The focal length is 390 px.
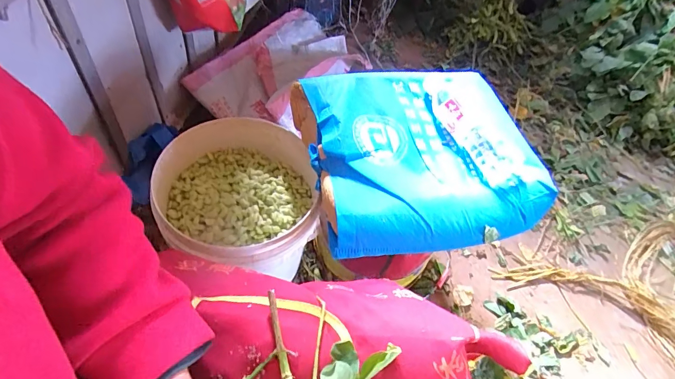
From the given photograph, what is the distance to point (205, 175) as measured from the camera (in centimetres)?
70.3

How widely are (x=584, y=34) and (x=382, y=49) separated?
654 millimetres

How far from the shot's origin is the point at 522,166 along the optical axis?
0.61m

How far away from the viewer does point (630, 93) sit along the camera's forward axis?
116.7cm

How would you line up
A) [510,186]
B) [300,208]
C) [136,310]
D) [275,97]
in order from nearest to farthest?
[136,310], [510,186], [300,208], [275,97]

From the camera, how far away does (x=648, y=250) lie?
3.287 ft

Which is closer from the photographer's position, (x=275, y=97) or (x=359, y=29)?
(x=275, y=97)

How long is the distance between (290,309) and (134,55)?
712mm

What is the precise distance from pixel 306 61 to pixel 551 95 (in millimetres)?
815

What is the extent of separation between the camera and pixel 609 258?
3.228ft

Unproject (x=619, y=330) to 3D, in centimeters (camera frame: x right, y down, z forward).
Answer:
(63.5, 31.8, 88.6)

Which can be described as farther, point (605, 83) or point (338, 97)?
point (605, 83)

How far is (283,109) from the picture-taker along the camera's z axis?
91.7 centimetres

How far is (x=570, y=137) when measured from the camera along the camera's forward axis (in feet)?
3.99

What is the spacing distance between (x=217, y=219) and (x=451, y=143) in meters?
0.40

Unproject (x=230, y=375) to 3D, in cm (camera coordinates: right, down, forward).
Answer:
(-9.8, 16.9, 35.7)

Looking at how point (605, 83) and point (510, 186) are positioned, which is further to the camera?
point (605, 83)

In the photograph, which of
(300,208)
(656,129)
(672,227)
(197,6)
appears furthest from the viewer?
(656,129)

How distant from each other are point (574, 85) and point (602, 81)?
0.07 metres

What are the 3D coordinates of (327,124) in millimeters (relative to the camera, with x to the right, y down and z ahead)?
(-15, -98, 597)

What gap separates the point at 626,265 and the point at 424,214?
0.75 m

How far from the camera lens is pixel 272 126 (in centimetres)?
69.9

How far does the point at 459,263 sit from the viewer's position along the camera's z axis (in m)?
0.94
